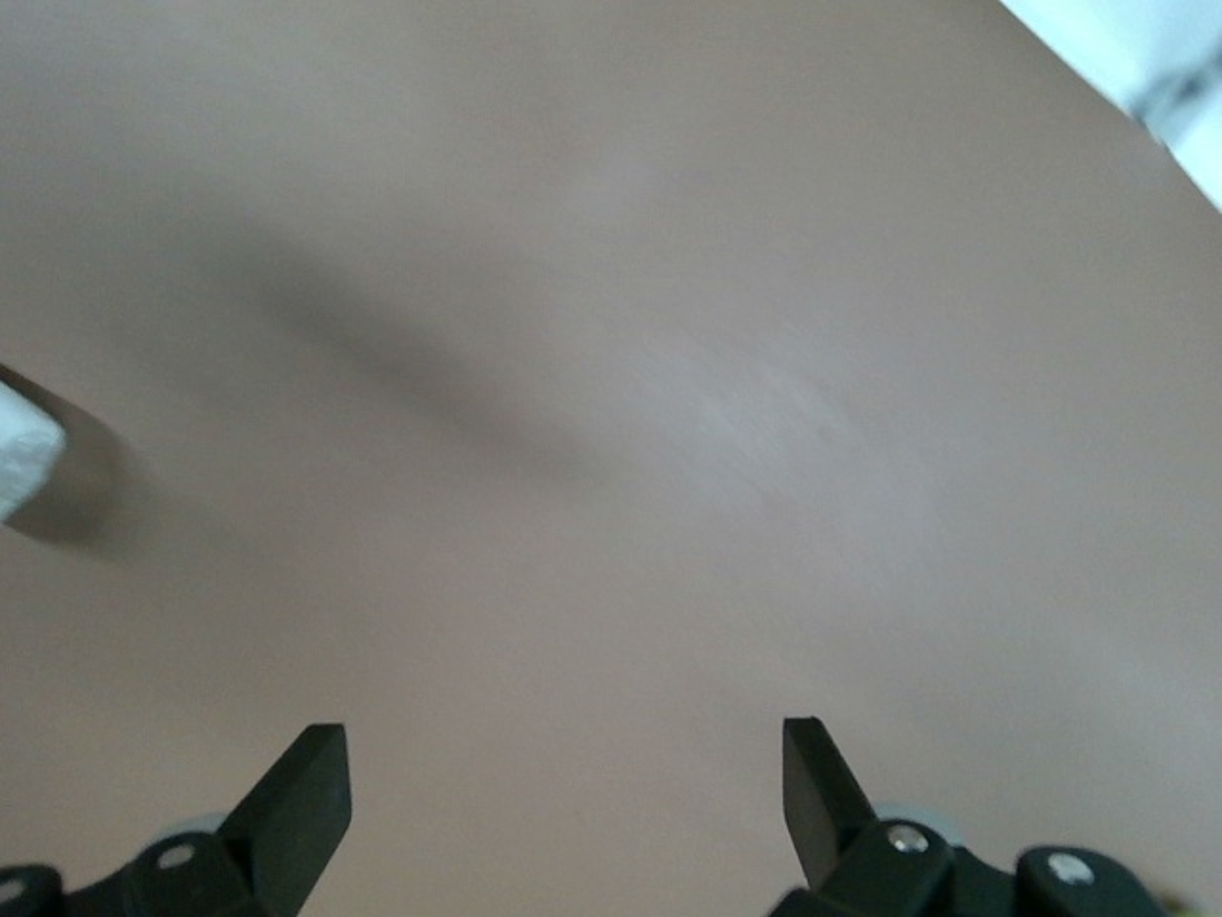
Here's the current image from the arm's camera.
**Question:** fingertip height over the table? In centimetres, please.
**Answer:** 24.4 centimetres

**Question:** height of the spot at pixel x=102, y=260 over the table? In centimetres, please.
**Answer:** 0.0 centimetres

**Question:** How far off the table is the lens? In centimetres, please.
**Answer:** 39.2 centimetres

